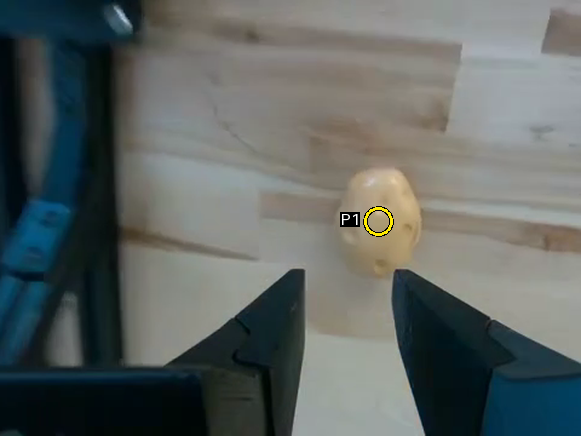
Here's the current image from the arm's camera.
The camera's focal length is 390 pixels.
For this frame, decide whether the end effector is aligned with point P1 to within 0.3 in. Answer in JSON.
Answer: {"value": false}
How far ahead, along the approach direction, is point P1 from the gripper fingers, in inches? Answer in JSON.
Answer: {"value_in": 3.3}
